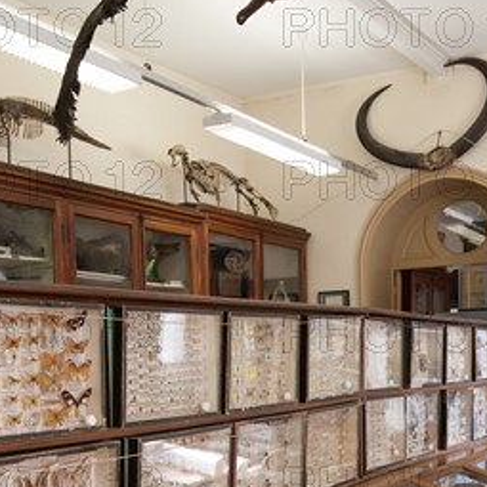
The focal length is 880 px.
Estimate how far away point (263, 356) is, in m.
2.74
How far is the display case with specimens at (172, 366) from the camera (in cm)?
235.7
